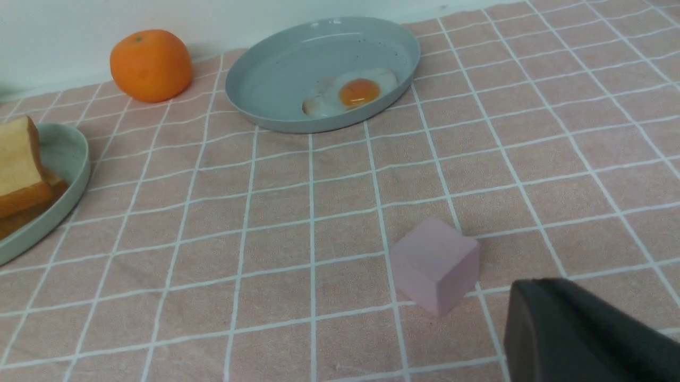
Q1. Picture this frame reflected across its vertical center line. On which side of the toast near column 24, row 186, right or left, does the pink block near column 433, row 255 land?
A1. left

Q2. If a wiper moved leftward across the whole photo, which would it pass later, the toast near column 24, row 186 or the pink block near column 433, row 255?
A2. the toast

